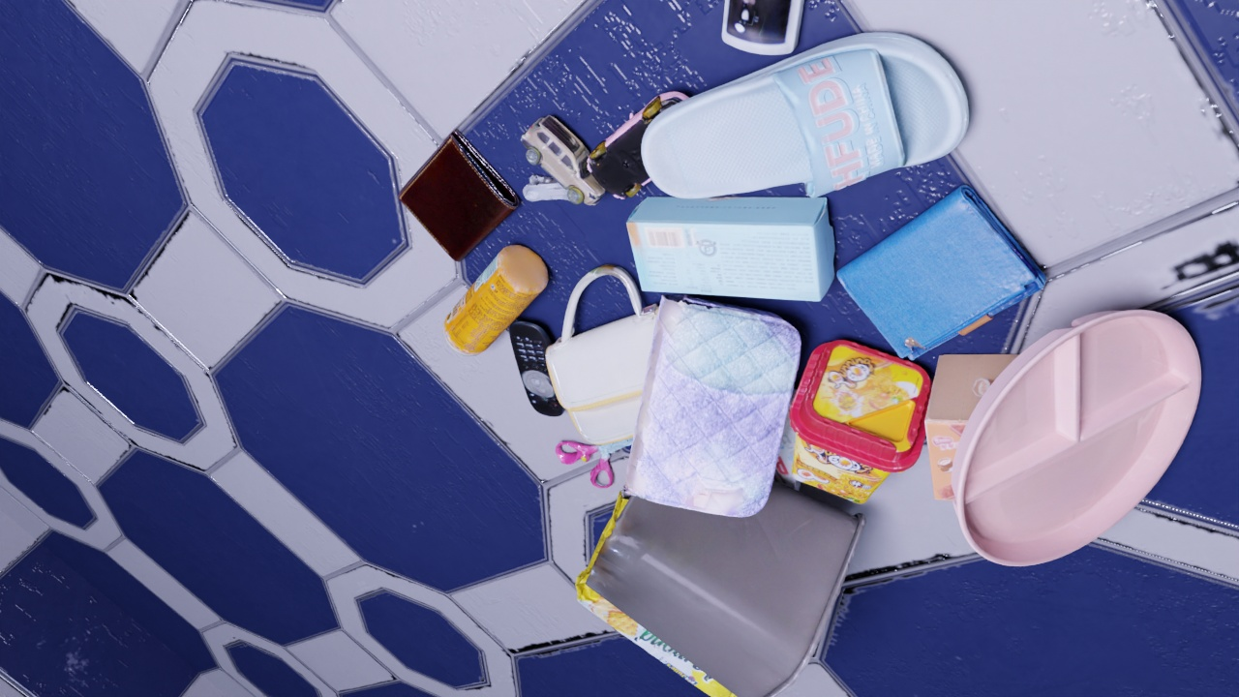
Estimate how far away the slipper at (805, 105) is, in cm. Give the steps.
Edge pixels: (646, 173), (958, 76)
Real span across the line of sight ≈ 24.5 cm
Span in pixels = sqrt((958 - 646)^2 + (173 - 76)^2) = 327 px
Focal length ≈ 890 px
Distance = focal length * real span / span in pixels = 890 * 24.5 / 327 = 66.7 cm
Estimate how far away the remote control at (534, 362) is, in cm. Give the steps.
Edge pixels: (527, 320), (549, 416)
Real span across the line of sight ≈ 11.0 cm
Span in pixels = sqrt((549 - 527)^2 + (416 - 320)^2) = 98 px
Distance = focal length * real span / span in pixels = 890 * 11.0 / 98 = 99.9 cm
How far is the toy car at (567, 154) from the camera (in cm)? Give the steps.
Edge pixels: (552, 115), (552, 200)
Real span across the line of sight ≈ 7.7 cm
Span in pixels = 200 - 115 = 85 px
Distance = focal length * real span / span in pixels = 890 * 7.7 / 85 = 80.6 cm
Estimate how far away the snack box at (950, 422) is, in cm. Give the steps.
Edge pixels: (1000, 354), (936, 499)
Real span across the line of sight ≈ 13.7 cm
Span in pixels = sqrt((1000 - 936)^2 + (499 - 354)^2) = 158 px
Distance = focal length * real span / span in pixels = 890 * 13.7 / 158 = 77.2 cm
